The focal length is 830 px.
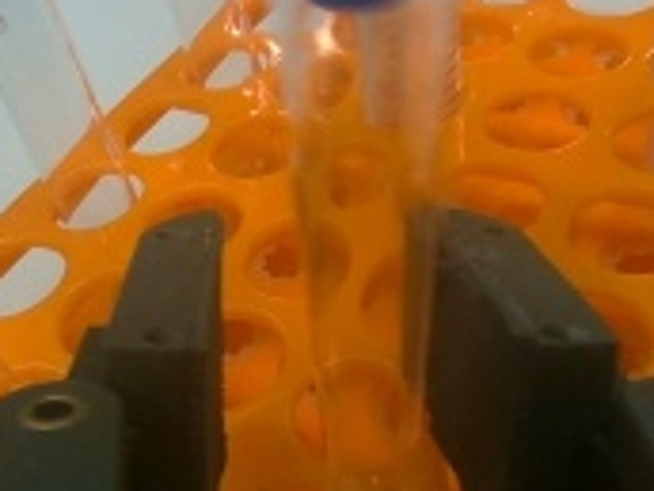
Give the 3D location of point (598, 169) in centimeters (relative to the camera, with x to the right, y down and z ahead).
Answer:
(4.4, -1.2, 13.8)

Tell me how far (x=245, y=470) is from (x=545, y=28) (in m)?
0.111

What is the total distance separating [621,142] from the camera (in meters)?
0.144

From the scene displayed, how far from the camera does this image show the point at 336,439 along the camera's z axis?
0.101m

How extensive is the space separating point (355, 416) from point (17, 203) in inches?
3.50

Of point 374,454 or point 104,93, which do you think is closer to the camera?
point 374,454

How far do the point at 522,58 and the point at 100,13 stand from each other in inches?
7.92

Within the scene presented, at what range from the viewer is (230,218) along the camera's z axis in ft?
0.483

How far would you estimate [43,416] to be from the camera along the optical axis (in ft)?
0.231

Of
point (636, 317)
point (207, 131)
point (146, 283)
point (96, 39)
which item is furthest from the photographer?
point (96, 39)

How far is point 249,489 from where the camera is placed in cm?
10.5

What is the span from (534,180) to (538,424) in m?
0.071

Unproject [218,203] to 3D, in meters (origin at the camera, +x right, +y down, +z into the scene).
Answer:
(-0.020, -0.007, 0.148)

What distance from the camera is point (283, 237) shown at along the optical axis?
0.139 meters

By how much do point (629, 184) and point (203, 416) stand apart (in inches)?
3.47

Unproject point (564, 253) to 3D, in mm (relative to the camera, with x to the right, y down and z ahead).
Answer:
(35, 1, 127)

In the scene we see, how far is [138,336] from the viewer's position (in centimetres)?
7.5

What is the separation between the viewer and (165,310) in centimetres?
8.0

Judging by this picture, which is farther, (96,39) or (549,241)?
(96,39)

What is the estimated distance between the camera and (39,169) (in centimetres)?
14.9

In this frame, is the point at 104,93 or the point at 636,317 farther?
the point at 104,93

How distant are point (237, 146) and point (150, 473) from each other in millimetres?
94

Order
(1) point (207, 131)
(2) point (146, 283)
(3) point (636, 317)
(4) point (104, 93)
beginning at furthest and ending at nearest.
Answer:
(4) point (104, 93) > (1) point (207, 131) > (3) point (636, 317) > (2) point (146, 283)
